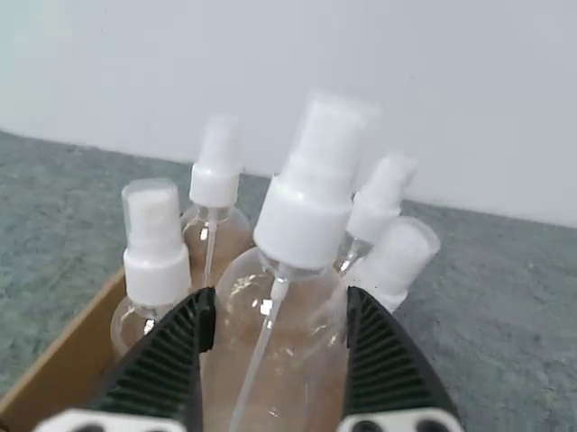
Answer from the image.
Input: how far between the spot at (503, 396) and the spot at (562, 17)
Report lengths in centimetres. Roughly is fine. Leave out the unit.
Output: 29
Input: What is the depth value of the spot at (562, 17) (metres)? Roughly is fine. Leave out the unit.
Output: 0.32
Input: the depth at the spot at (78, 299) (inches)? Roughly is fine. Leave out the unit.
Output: 11
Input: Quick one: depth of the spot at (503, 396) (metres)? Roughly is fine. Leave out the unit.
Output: 0.26
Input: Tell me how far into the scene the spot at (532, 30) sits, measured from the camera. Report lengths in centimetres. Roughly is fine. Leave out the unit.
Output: 32
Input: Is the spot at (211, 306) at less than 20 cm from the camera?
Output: Yes.
